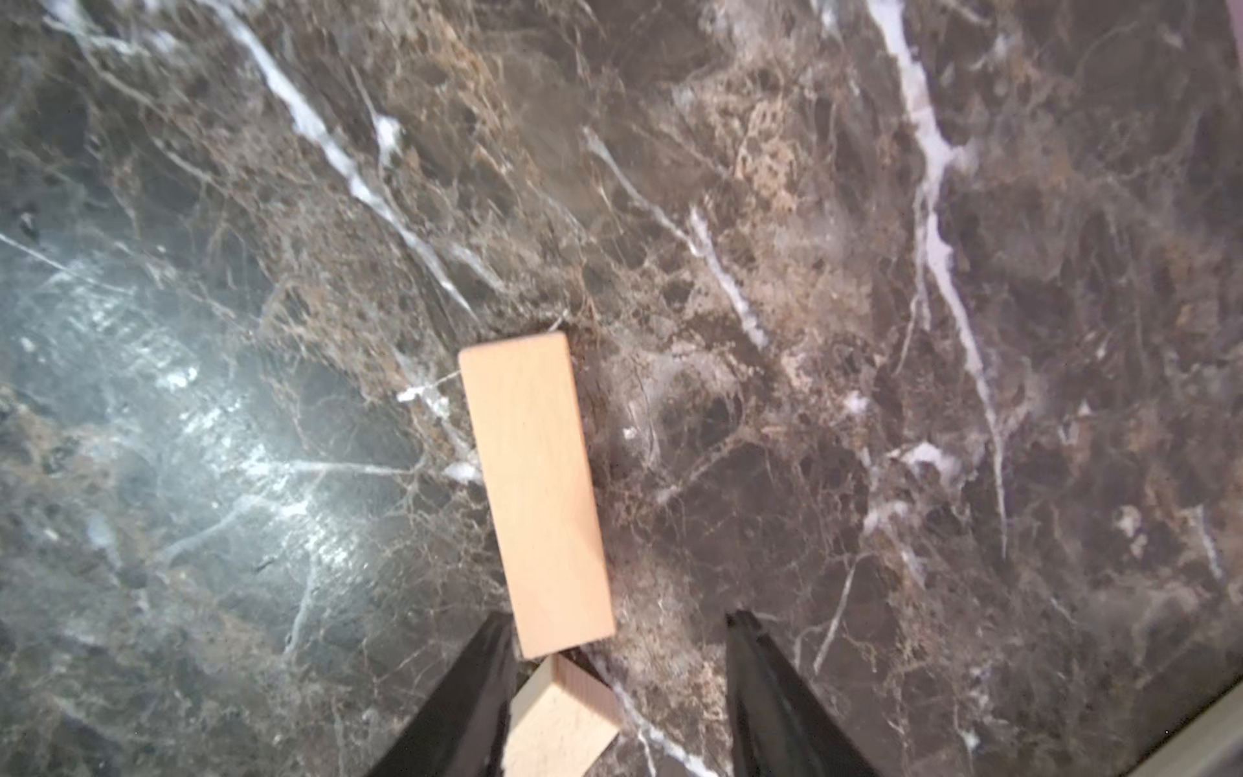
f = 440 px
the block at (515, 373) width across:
3 cm
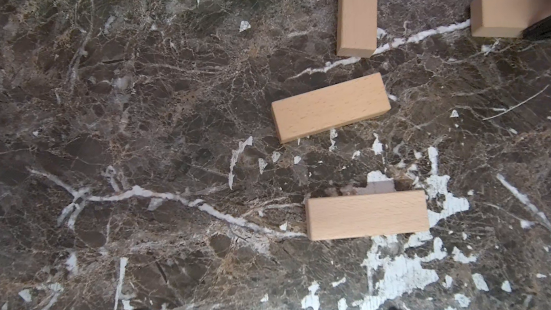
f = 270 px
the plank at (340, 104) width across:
3 cm
